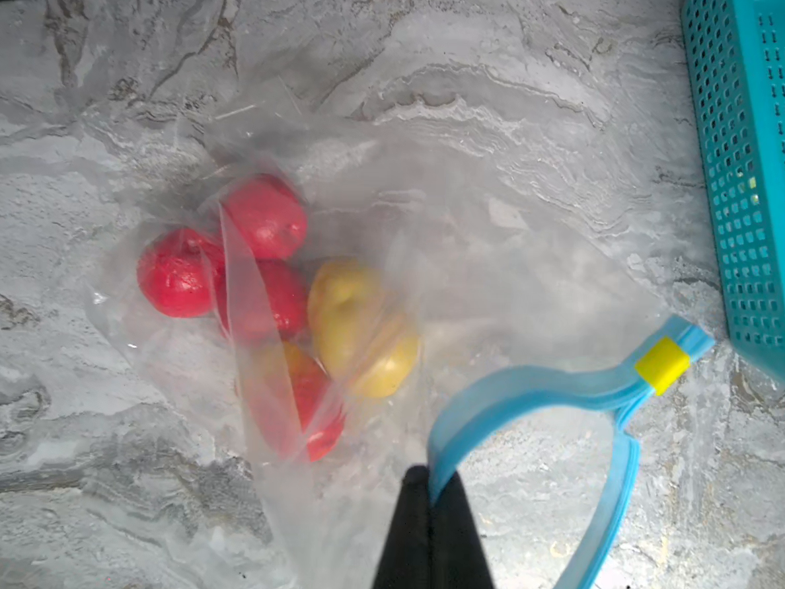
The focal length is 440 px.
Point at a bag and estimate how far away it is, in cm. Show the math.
Pixel: (424, 281)
Edges: (267, 517), (544, 203)
Span in pixels = √((544 − 267)² + (517 − 203)²) = 419 px
Physical span ≈ 30.1 cm
Depth = focal length × physical span ÷ span in pixels = 440 × 30.1 ÷ 419 = 31.6 cm
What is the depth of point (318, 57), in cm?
36.9
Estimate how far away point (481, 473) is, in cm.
32.8
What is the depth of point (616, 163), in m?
0.364
